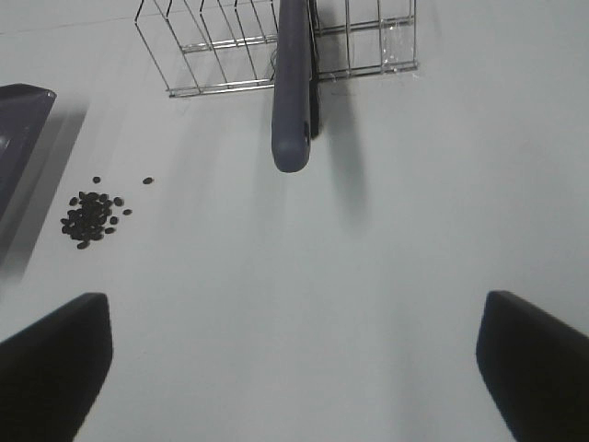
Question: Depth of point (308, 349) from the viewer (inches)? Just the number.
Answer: 15.2

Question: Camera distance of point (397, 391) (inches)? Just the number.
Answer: 14.1

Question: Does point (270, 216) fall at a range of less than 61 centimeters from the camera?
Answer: Yes.

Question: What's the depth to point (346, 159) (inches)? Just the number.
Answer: 18.8

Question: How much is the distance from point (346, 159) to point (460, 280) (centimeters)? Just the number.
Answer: 16.4

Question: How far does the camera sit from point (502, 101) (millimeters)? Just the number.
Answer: 480

